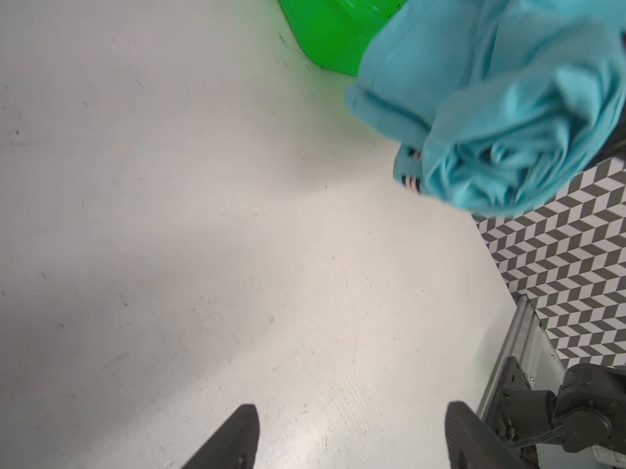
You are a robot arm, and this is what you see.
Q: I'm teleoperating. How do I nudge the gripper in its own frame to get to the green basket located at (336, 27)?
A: Right: 0.3 inches; up: 6.7 inches; forward: 14.2 inches.
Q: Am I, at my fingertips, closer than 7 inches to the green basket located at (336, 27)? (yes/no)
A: No.
